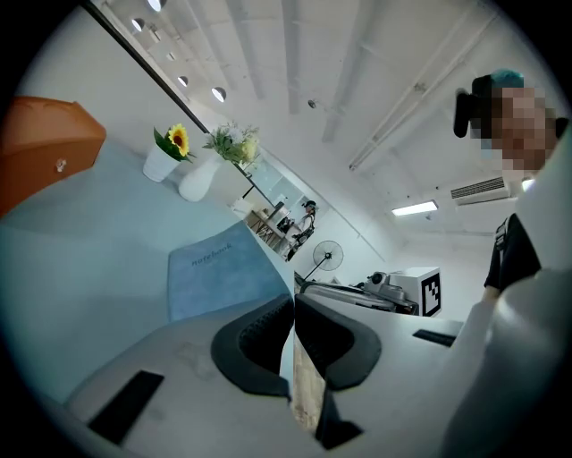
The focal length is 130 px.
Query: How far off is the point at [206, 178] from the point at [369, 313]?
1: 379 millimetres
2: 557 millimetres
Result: 2
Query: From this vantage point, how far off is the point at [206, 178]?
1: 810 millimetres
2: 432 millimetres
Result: 2
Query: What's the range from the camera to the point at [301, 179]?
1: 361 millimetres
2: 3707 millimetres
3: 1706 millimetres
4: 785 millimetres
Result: 2
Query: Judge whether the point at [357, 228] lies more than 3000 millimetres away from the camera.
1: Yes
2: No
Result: 1
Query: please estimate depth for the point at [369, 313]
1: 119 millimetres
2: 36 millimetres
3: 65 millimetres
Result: 3
